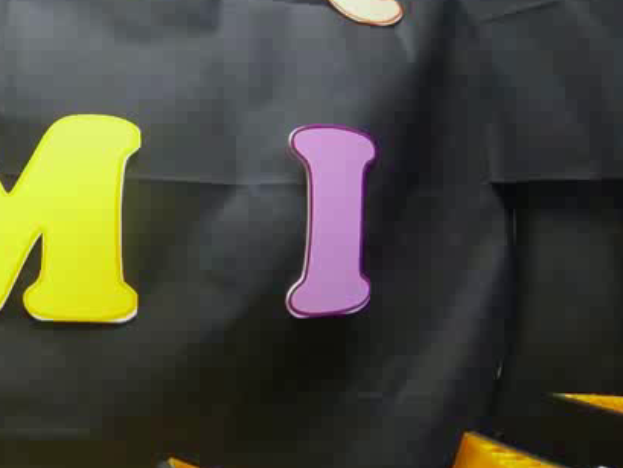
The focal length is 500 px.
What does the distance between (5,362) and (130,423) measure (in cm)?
16.5

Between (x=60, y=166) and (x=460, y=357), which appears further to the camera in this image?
(x=460, y=357)

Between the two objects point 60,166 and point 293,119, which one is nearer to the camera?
point 60,166

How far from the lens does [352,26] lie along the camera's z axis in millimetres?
730

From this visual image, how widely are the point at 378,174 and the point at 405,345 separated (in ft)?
0.904

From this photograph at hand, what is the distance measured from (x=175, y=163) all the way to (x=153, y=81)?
11.9 cm

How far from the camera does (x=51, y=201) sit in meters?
0.448

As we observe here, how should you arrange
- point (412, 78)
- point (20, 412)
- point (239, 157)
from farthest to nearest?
point (412, 78), point (239, 157), point (20, 412)

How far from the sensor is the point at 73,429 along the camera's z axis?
1.450ft

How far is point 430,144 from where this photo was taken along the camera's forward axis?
772mm

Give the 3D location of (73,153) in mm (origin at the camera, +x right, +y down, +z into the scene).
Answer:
(-248, -103, 467)

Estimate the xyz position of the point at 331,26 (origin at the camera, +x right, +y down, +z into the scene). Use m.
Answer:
(0.067, -0.353, 0.704)

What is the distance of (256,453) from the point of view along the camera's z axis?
0.573 meters

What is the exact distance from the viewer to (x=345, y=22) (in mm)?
724

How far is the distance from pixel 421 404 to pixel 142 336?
0.471m

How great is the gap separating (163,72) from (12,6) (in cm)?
21.1

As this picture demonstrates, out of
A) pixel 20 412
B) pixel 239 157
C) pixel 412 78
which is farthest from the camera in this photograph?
pixel 412 78

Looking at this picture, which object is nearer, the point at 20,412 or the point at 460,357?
the point at 20,412

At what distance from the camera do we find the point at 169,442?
506mm

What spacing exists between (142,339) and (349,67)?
20.74 inches

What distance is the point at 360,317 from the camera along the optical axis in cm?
66.3

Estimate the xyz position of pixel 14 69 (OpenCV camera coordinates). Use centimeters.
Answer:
(-31.2, -22.4, 44.3)

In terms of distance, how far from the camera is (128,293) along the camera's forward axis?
0.485 metres
